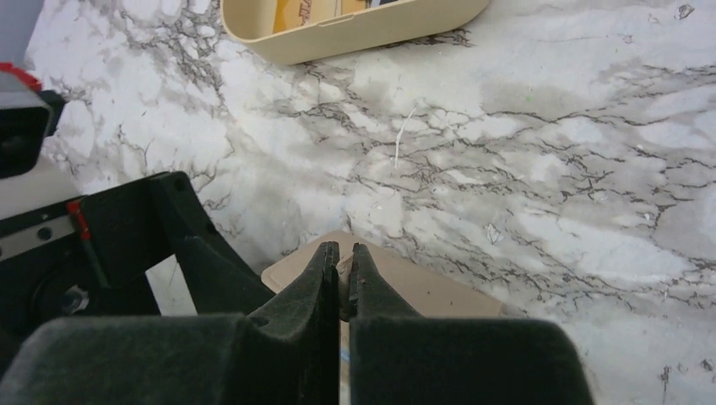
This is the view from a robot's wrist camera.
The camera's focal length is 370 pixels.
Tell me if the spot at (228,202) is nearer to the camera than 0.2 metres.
nope
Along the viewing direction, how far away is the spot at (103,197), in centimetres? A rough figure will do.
Somewhere near 19 centimetres.
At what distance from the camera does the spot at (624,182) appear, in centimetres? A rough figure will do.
About 18 centimetres from the camera.
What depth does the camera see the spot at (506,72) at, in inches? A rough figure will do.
Looks like 8 inches.
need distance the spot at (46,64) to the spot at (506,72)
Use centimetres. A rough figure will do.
roughly 53 centimetres
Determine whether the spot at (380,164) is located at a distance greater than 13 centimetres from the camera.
yep
